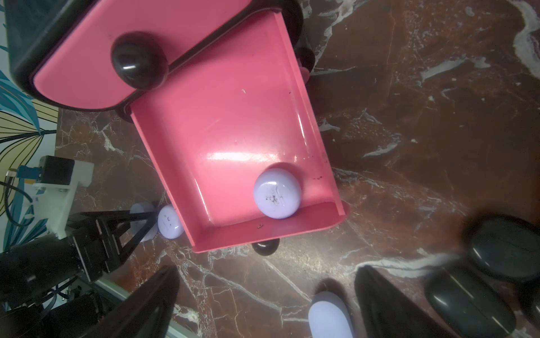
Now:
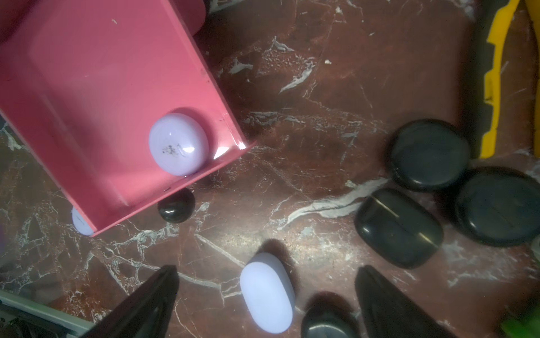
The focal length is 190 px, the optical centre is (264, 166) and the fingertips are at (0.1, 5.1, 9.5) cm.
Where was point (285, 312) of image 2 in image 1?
out of view
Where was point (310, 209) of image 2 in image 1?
[378, 264]
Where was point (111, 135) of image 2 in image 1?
[217, 170]
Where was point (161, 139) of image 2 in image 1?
[267, 189]
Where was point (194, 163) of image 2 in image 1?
[289, 211]
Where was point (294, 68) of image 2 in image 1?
[380, 139]
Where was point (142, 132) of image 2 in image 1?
[244, 174]
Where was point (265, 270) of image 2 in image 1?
[335, 311]
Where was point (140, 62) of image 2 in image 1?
[257, 123]
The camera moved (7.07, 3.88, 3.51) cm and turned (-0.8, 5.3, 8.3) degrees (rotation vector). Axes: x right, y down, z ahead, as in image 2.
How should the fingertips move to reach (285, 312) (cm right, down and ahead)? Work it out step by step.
Match in image 1: out of view, so can't triangulate
Depth by eye ≈ 16.0 cm
Right of the camera ≈ 1.7 cm
Down from the camera ≈ 11.5 cm
Offset = (right, down, depth) - fingertips = (1.7, 11.5, 16.0) - (0.1, 5.1, 9.5) = (1.6, 6.4, 6.5) cm
Between the fingers? no
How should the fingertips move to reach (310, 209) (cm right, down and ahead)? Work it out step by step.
Match in image 1: (378, 264)
Lens distortion: small
Corrected for the turn = (378, 264) rotated by (0.8, -5.3, -8.3) degrees = (366, 241)
Disparity in x = 366 - 310 = 56 px
Pixels from centre = 366 - 264 = 102 px
Depth = (focal length · move right - pixels from centre · move ahead) / disparity = (190 · 7.07 - 102 · 3.51) / 56 = (1343.3 - 358.02) / 56 = 985.28 / 56 = 17.6 cm
Right of the camera ≈ 4.2 cm
Down from the camera ≈ 3.7 cm
Offset = (right, down, depth) - fingertips = (4.2, 3.7, 17.6) - (0.1, 5.1, 9.5) = (4.1, -1.4, 8.1) cm
Between the fingers? no
